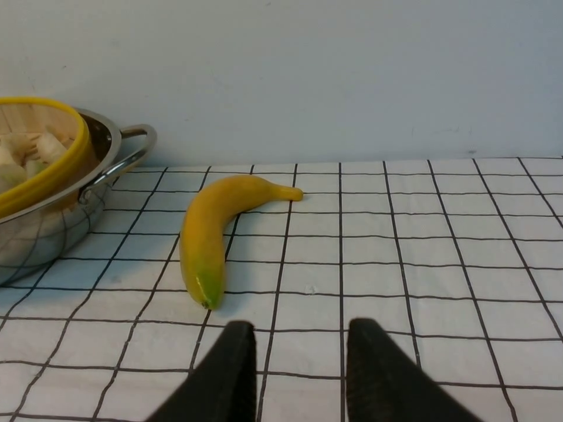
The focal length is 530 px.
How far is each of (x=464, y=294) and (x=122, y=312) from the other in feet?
0.81

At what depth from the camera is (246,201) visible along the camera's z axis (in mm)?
488

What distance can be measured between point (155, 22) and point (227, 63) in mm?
77

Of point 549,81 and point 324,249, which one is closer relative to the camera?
point 324,249

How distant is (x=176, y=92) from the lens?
55.0cm

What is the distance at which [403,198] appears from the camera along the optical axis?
50.6 cm

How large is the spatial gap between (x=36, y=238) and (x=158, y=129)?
0.708 ft

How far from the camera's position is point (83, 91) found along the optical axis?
1.821ft

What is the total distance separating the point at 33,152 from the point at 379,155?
1.127 feet

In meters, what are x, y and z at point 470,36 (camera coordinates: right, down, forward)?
(0.175, -0.162, 0.497)

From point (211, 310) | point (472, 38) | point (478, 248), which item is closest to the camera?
point (211, 310)

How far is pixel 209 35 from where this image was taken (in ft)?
1.69

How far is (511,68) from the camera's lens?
0.51 meters

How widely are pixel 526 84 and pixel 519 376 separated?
1.034 feet

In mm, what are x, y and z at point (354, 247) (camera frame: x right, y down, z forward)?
(61, 30, 441)

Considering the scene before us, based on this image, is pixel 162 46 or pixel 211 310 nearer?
pixel 211 310

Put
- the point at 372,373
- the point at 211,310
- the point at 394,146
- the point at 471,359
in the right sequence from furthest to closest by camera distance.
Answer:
the point at 394,146
the point at 211,310
the point at 471,359
the point at 372,373

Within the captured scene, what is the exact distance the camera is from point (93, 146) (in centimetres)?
47.8

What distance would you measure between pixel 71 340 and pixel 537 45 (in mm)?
471

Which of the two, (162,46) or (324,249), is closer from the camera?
(324,249)

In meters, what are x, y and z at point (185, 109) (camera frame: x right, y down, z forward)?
(-0.100, -0.107, 0.560)

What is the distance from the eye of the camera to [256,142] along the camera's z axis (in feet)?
1.89

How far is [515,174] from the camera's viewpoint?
1.751ft
